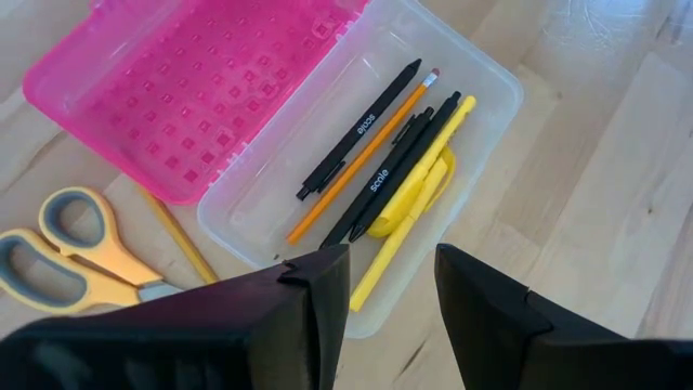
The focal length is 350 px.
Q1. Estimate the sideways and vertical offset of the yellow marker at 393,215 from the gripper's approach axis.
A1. Shift 2.1 cm right and 4.0 cm down.

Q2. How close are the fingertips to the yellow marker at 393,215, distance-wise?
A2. I estimate 14.1 cm.

